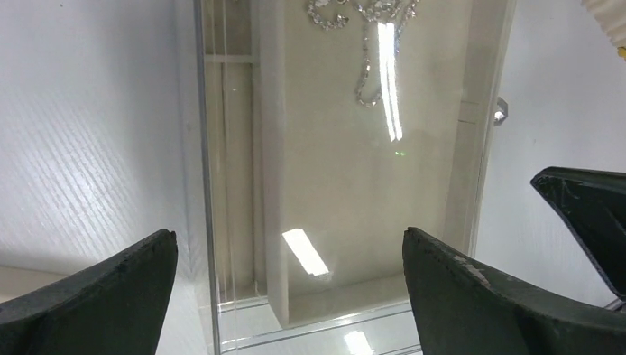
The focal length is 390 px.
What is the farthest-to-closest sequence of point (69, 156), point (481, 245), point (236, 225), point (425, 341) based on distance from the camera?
point (481, 245), point (236, 225), point (69, 156), point (425, 341)

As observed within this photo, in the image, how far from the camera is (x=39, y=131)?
0.648 ft

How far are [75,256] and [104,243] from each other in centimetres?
1.8

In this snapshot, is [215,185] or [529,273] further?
[529,273]

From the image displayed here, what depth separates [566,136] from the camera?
35.8cm

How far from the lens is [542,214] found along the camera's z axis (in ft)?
1.223

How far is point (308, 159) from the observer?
0.808 feet

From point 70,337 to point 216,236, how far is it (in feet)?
0.564

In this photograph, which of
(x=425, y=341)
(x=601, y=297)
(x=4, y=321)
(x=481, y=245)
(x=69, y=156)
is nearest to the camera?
(x=4, y=321)

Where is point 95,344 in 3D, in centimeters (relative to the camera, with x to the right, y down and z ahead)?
(-4.8, 3.7, 8.3)

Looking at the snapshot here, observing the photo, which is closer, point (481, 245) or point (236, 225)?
point (236, 225)

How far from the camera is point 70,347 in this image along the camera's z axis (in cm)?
7.3

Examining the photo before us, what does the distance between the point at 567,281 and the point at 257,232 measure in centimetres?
35.5

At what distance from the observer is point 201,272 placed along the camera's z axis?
0.841ft

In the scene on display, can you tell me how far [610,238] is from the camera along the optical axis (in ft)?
0.725

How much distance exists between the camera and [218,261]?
250 mm

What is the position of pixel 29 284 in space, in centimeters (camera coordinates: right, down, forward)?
(-16.3, 6.1, 21.3)

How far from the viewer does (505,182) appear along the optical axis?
34.4cm

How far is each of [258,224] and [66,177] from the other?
11.4 cm

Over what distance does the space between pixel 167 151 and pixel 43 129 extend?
0.209ft

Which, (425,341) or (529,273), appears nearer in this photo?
(425,341)

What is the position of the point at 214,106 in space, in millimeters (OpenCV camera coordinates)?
(-57, -41, 221)

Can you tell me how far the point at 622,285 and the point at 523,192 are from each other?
0.474 ft
